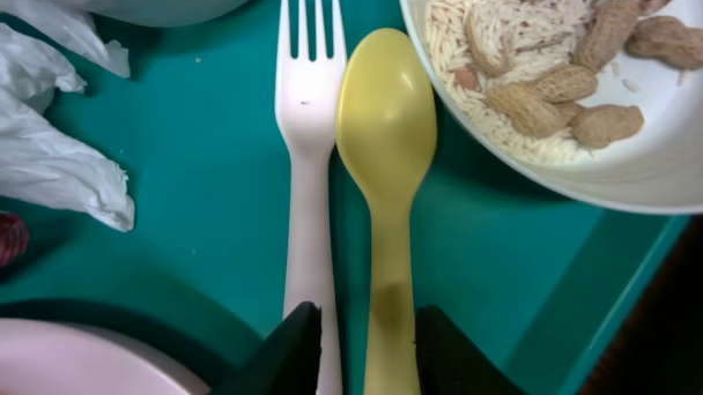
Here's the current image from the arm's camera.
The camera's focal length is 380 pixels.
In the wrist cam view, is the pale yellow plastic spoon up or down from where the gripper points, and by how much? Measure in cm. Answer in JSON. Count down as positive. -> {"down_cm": -3.9}
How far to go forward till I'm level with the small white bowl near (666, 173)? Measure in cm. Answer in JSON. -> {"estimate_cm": 2.2}
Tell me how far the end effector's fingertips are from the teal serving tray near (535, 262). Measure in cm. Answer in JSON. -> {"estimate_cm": 6.9}
